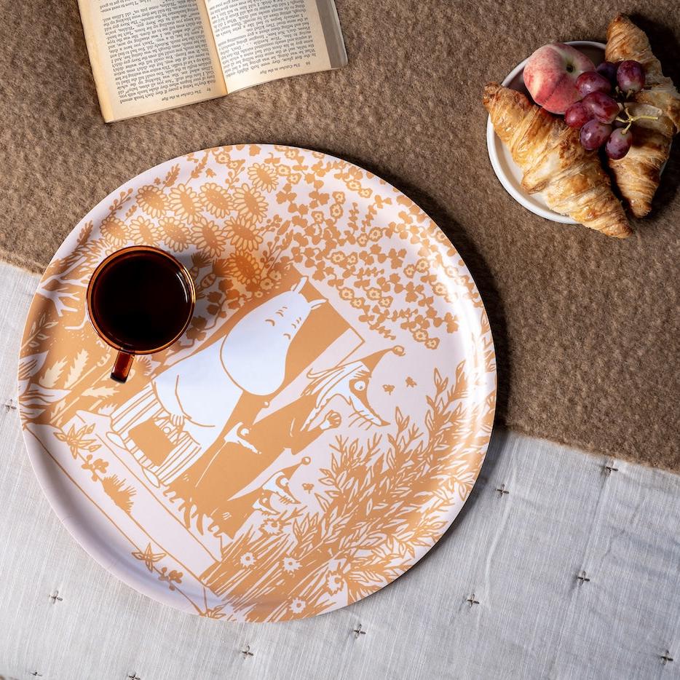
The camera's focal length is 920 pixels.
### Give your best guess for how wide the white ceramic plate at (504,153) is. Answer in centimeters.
roughly 14.3 cm

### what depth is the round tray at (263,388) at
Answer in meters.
Somewhere near 0.786 m.

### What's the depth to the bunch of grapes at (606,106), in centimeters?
That's 72.4 cm.

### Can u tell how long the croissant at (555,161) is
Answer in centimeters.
It's about 16.8 cm long.

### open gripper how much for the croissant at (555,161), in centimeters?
Something like 5.9 cm.

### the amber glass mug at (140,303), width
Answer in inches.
About 3.5 in.

